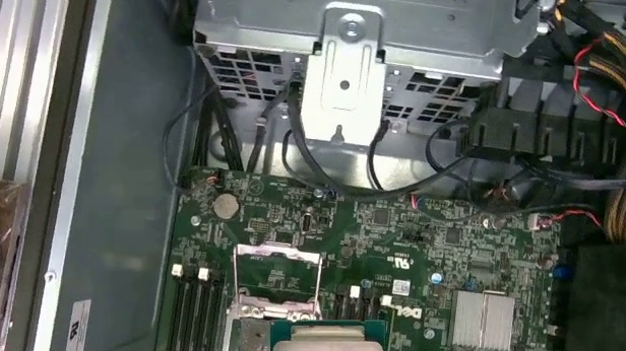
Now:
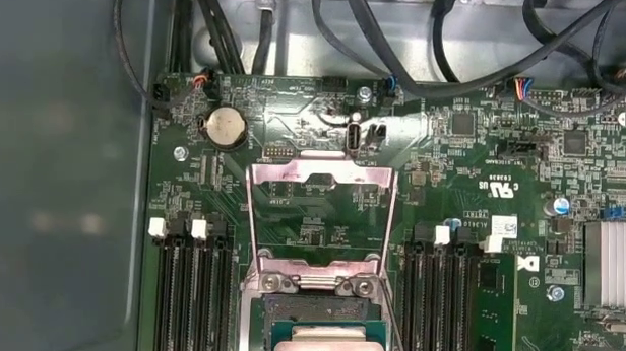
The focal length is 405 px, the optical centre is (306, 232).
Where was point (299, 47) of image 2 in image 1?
[280, 152]
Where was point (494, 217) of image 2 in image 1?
[395, 280]
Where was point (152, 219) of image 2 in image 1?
[175, 265]
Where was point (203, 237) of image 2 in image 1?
[205, 279]
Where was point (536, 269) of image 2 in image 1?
[418, 317]
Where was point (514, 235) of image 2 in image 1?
[407, 294]
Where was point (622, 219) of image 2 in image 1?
[477, 290]
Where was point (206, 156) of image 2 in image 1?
[212, 223]
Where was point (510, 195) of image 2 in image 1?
[407, 267]
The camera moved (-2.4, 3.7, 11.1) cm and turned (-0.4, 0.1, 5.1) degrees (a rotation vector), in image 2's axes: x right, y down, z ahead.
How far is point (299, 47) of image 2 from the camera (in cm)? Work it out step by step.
In image 1: (280, 152)
Lens distortion: small
Without the rotation = (280, 152) rotated by (0.4, -0.1, -5.1) degrees = (272, 152)
Disparity in y = 152 - 47 = 105 px
Pixels from centre = 152 - 232 = -80 px
Depth = (focal length * move down - pixels from centre * move ahead) / disparity = (405 * 3.7 - (-80) * 11.1) / 105 = (1498.5 - (-888)) / 105 = 2386.5 / 105 = 22.7 cm
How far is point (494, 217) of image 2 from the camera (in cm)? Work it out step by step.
In image 1: (395, 280)
Lens distortion: small
Without the rotation = (395, 280) rotated by (0.4, -0.1, -5.1) degrees = (398, 269)
Disparity in x = 398 - 494 = -96 px
Pixels from centre = 398 - 306 = 92 px
Depth = (focal length * move right - pixels from centre * move ahead) / disparity = (405 * (-2.4) - 92 * 11.1) / (-96) = (-972 - 1021.2) / (-96) = -1993.2 / (-96) = 20.8 cm
